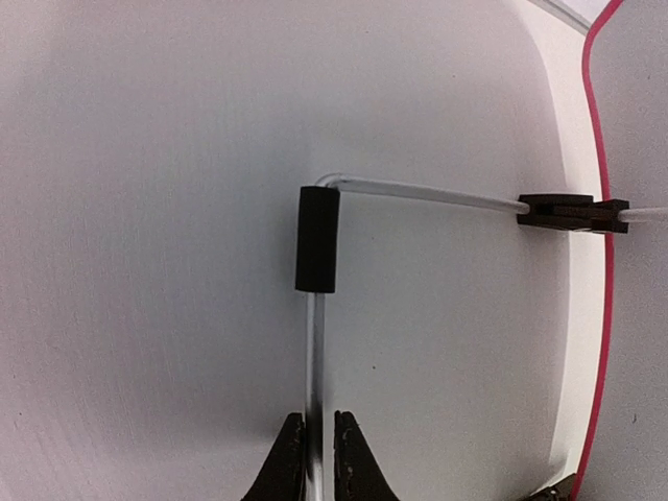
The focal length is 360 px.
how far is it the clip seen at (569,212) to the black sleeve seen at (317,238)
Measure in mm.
Roughly 102 millimetres in a straight line.
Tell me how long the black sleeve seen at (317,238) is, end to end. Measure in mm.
27 millimetres, roughly.
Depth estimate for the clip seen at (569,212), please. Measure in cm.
Maybe 11.7 centimetres.
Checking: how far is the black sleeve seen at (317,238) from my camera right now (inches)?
The camera is 3.6 inches from the black sleeve seen at (317,238).
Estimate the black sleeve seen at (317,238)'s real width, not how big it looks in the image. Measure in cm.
My estimate is 1.0 centimetres.
